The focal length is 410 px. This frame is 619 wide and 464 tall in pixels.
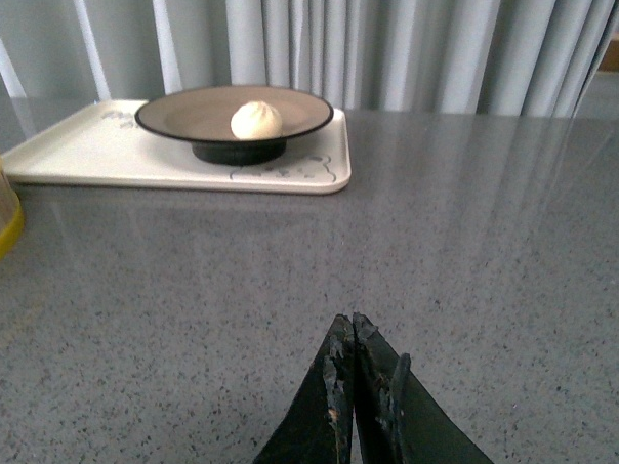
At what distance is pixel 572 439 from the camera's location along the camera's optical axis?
7.82 inches

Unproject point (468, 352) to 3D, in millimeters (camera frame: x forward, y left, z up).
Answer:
(244, -96, -73)

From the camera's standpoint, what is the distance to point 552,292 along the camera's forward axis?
29.3 cm

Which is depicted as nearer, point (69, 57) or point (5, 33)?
point (5, 33)

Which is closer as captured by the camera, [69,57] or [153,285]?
[153,285]

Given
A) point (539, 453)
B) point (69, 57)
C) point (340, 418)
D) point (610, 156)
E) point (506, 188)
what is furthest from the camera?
point (69, 57)

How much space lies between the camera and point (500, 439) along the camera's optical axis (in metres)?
0.198

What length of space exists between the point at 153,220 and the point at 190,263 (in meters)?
0.079

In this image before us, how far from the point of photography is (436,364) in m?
0.236

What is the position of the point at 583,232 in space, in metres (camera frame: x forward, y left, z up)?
(0.366, -0.247, 0.000)

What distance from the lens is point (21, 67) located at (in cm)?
66.5

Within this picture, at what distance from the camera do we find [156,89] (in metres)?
0.714

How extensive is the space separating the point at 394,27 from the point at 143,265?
0.528 meters

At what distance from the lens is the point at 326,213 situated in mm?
382

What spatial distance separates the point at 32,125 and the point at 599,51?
33.22 inches

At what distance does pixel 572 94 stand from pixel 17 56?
0.895m

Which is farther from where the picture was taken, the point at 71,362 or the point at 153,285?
the point at 153,285

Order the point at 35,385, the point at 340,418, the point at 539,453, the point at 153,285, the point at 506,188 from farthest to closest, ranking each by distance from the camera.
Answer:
the point at 506,188 > the point at 153,285 > the point at 35,385 > the point at 539,453 > the point at 340,418

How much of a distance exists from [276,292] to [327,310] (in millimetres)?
39

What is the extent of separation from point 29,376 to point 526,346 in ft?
0.949

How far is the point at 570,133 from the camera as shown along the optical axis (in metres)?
0.600

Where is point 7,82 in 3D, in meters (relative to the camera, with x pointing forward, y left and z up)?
(0.674, 0.504, 0.250)

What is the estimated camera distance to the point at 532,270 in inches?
12.41
